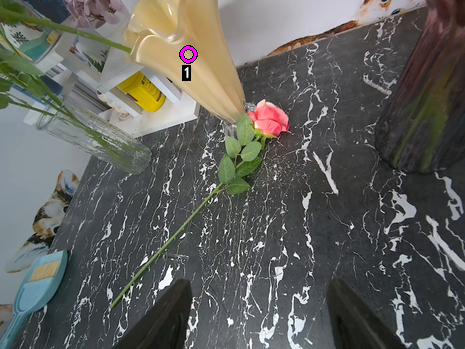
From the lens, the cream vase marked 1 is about 23.8 cm away.
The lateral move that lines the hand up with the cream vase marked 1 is 9.4 cm to the left.
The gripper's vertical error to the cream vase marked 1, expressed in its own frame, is 10.6 cm up.
